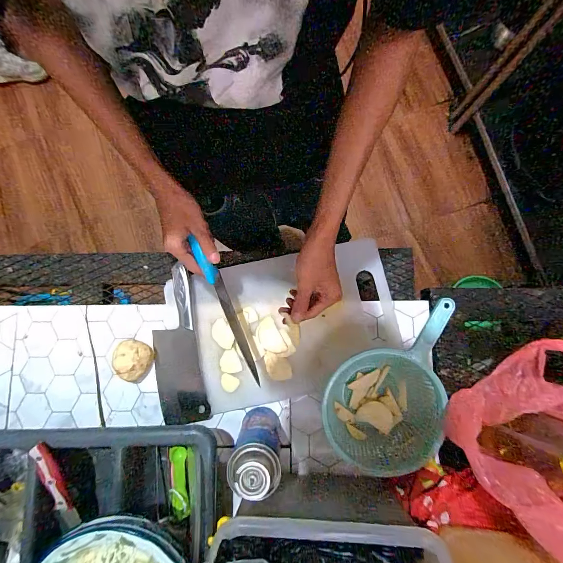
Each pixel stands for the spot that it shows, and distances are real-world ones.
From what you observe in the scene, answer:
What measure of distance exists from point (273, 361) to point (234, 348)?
7.3cm

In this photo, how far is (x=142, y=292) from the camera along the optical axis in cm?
56.7

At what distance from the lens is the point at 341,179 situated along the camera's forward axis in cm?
37.6

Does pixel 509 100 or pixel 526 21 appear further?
pixel 509 100

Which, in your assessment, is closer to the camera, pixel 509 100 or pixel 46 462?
pixel 46 462

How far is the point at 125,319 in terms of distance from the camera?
1.823ft

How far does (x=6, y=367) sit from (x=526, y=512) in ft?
2.525

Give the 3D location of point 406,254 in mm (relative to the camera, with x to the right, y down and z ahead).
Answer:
(234, -51, 570)

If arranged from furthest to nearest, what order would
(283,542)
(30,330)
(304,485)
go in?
1. (30,330)
2. (304,485)
3. (283,542)

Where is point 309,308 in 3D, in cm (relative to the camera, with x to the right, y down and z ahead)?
(3.9, 3.8, 42.0)

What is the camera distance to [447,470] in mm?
492

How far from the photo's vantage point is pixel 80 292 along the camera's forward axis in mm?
572

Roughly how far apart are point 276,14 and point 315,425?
54.6cm

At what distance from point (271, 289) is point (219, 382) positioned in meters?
0.187

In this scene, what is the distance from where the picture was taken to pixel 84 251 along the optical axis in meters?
0.599

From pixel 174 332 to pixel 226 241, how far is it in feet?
0.613

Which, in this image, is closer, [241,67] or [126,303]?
[241,67]

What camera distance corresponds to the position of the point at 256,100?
0.339 meters

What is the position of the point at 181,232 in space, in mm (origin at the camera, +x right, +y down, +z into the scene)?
(-138, -68, 418)

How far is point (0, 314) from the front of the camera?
1.825ft

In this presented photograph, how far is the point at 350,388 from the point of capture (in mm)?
517

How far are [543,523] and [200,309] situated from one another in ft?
1.620

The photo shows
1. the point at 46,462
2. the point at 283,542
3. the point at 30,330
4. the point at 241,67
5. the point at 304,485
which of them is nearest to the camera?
the point at 241,67
